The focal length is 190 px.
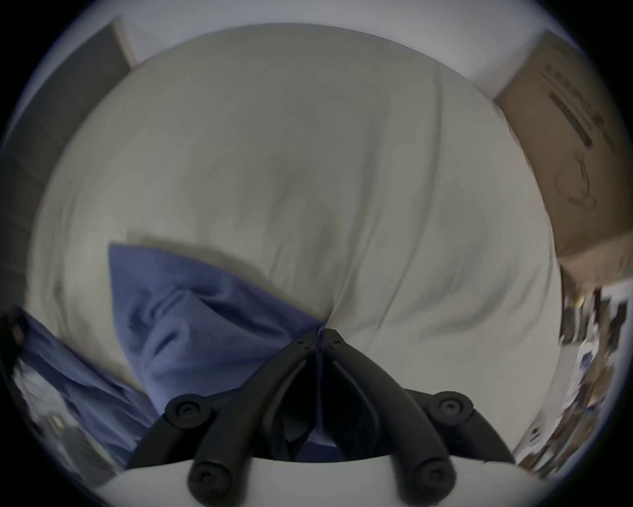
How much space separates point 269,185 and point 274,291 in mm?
69

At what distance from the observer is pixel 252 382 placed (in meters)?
0.06

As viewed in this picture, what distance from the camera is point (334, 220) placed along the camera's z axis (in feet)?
0.39

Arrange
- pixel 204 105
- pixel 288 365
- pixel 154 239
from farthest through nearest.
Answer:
1. pixel 204 105
2. pixel 154 239
3. pixel 288 365

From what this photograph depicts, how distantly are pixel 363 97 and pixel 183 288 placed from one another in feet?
0.79

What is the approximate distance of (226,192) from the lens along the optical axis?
0.371 feet

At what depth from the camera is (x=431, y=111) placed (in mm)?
162

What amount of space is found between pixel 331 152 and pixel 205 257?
4.58 inches

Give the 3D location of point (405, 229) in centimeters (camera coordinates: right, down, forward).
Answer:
(6.1, -1.6, 11.9)

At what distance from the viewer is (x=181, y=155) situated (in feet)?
0.38

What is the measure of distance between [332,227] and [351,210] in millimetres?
17

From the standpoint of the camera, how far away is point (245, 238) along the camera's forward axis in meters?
0.11

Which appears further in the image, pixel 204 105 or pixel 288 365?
pixel 204 105

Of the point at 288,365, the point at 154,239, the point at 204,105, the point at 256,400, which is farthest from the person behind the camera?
the point at 204,105

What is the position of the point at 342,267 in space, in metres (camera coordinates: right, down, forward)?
(0.017, 0.008, 0.117)

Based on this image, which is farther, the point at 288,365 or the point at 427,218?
the point at 427,218

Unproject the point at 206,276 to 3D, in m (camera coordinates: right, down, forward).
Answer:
(-0.071, 0.014, 0.108)

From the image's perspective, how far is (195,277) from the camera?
4.19 inches

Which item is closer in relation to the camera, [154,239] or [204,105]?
[154,239]

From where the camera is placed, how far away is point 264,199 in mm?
115

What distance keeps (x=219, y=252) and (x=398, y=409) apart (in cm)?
12.2

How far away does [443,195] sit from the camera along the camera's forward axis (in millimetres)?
130

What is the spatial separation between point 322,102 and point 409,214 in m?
0.13
